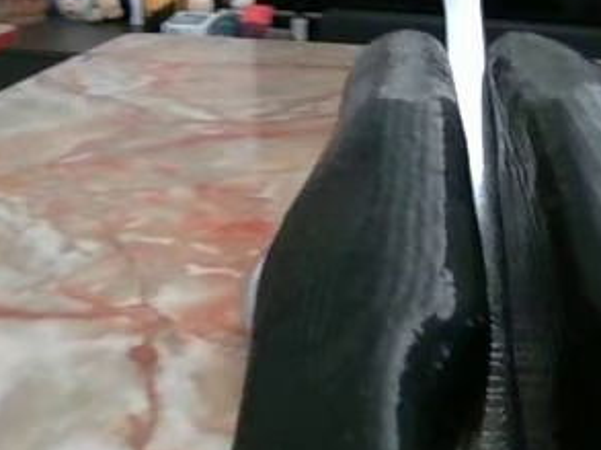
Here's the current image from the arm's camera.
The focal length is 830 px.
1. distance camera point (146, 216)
~0.537 m
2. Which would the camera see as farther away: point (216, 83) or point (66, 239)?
Point (216, 83)
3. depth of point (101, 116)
~0.747 m
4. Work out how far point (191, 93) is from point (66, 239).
~0.335 m
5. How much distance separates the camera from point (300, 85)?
~0.847 m
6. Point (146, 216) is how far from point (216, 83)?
~0.347 m
